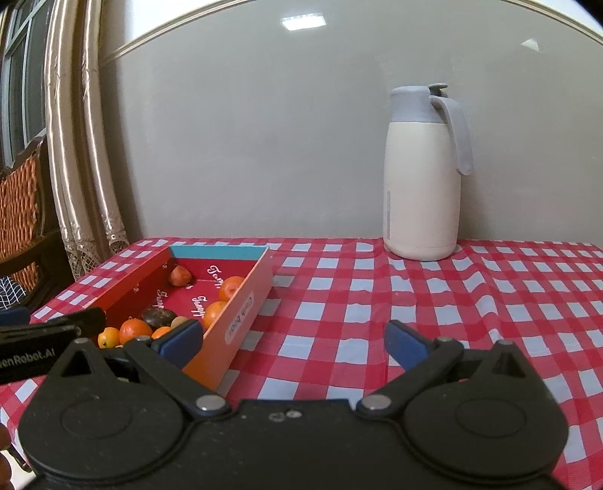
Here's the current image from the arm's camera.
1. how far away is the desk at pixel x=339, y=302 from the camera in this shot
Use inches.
13.2 inches, roughly.
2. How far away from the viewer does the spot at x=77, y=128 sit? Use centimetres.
Close to 51.6 centimetres.
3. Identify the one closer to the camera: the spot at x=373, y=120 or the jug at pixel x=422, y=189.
Should be the jug at pixel x=422, y=189.
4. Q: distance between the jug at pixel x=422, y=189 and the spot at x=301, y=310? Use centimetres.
Somewhere around 23.6 centimetres.
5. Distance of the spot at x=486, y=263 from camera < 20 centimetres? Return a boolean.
False
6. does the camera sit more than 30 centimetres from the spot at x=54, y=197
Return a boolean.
True
